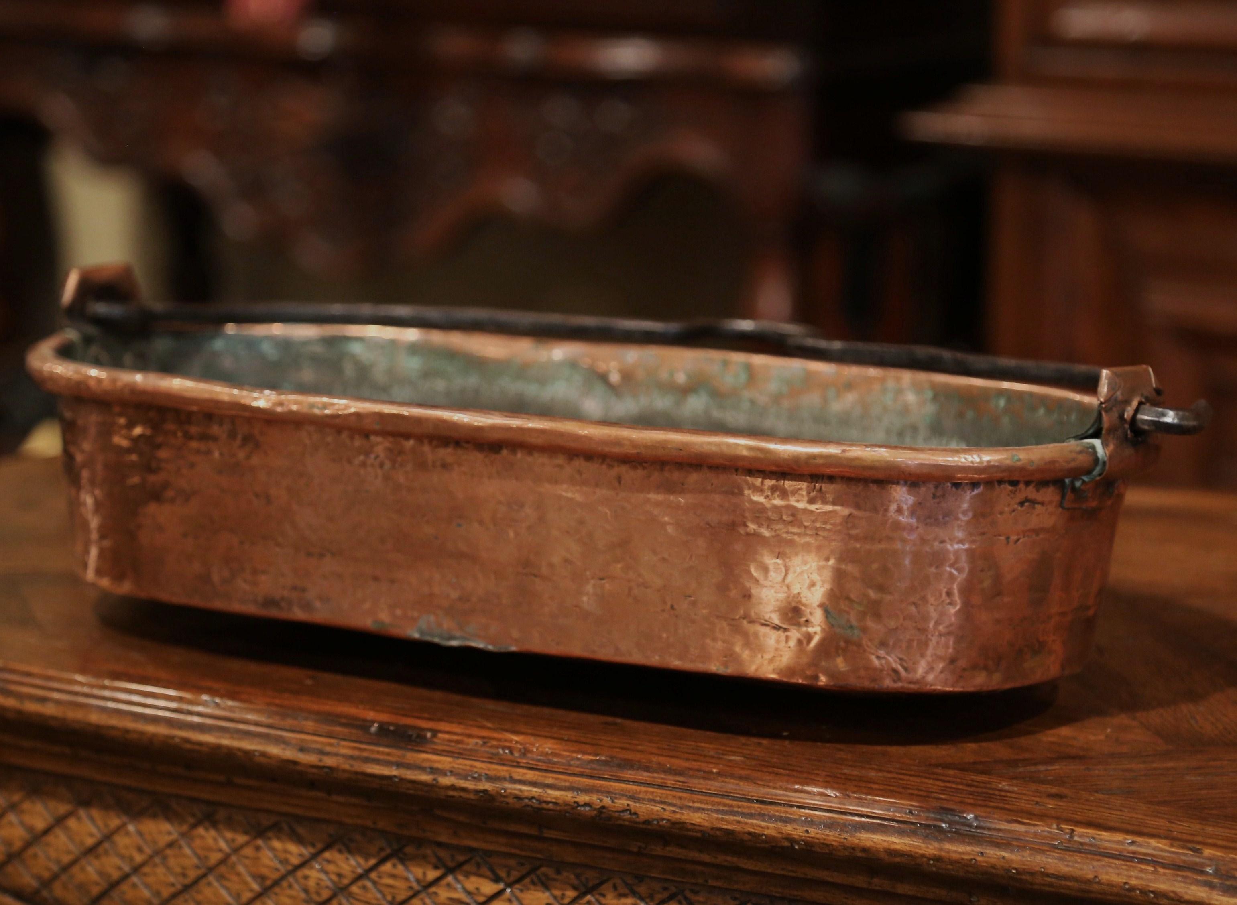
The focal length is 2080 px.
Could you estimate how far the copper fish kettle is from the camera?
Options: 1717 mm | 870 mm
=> 870 mm
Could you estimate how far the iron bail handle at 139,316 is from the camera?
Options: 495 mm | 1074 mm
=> 1074 mm
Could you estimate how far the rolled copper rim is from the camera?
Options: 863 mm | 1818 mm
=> 863 mm
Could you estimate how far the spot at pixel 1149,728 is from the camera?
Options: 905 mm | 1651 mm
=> 905 mm
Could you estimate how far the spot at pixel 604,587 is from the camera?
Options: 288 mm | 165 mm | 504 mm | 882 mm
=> 882 mm
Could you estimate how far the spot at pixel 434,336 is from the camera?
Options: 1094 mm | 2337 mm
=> 1094 mm
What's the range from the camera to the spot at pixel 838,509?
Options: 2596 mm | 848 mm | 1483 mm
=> 848 mm
